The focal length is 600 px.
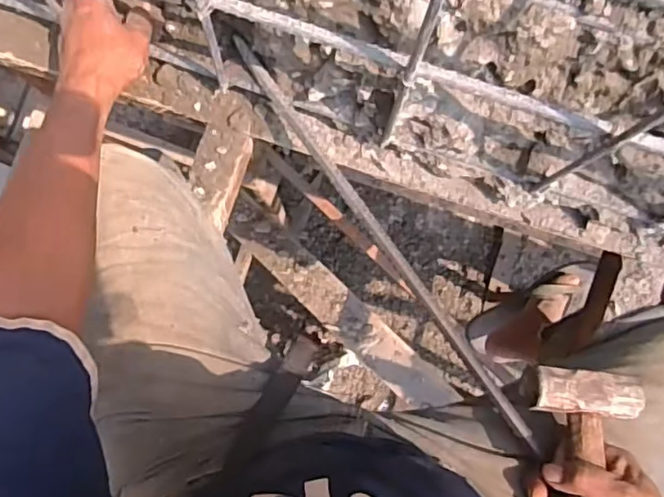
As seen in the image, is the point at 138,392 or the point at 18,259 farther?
the point at 138,392

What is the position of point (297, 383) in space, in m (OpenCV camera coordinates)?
(-0.032, 0.125, 0.554)

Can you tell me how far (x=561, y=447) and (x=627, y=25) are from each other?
0.345 meters

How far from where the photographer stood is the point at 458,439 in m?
0.562

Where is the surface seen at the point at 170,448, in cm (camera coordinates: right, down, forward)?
(-14.0, 17.3, 51.8)

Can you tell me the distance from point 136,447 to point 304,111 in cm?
35.6

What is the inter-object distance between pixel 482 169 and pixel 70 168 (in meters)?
0.384

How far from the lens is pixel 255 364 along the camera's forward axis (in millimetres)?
565

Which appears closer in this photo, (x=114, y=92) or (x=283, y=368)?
(x=114, y=92)

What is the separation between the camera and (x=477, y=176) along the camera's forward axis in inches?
24.41

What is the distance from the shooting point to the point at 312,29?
45.2cm

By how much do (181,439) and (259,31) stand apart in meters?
0.365

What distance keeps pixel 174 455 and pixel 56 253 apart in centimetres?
21.4

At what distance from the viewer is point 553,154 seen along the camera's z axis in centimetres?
56.8

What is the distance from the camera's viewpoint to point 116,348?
52.5cm

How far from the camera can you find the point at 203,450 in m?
0.512

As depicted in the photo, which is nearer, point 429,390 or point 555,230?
point 555,230

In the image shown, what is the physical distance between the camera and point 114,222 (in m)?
0.570

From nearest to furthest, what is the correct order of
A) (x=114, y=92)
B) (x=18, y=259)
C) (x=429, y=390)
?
1. (x=18, y=259)
2. (x=114, y=92)
3. (x=429, y=390)

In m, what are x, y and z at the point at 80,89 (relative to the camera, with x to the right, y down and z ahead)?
(-0.202, -0.128, 0.483)

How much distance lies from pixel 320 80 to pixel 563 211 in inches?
11.53

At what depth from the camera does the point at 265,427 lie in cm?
51.7

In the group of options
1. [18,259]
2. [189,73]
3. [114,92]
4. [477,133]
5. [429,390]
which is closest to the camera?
[18,259]
